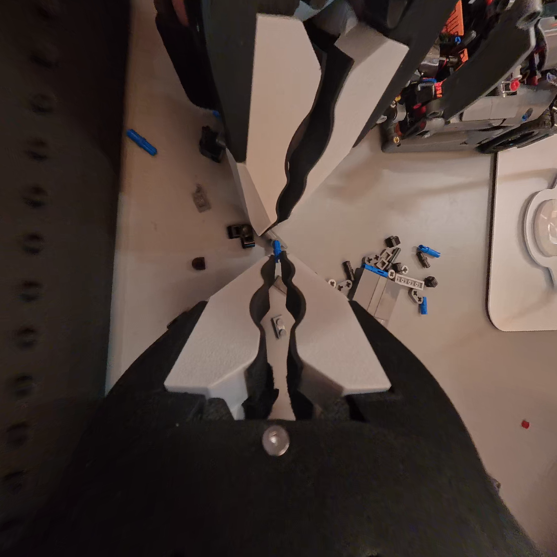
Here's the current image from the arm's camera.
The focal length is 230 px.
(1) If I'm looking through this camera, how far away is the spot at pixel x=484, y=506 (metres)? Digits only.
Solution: 0.044
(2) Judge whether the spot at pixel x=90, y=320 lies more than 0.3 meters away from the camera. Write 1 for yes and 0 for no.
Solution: 0
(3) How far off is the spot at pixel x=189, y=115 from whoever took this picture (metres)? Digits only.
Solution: 0.148
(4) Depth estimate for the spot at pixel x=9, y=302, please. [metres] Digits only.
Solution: 0.106
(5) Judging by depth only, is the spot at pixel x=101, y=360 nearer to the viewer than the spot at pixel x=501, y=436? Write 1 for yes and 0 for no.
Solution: 1
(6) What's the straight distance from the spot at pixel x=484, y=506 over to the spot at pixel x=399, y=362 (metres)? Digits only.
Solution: 0.032
